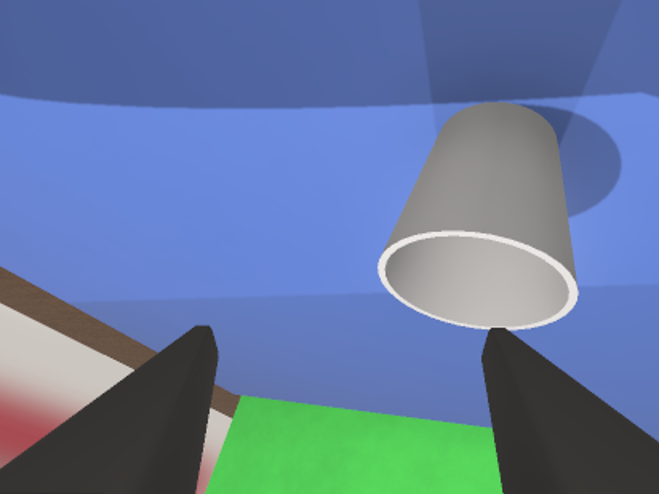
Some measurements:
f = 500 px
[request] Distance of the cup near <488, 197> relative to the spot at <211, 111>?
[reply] 16.1 cm
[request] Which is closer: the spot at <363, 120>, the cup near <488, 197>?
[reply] The cup near <488, 197>
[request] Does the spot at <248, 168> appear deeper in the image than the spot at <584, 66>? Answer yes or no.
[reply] Yes
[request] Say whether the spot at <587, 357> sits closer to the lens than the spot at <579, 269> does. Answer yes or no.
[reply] No
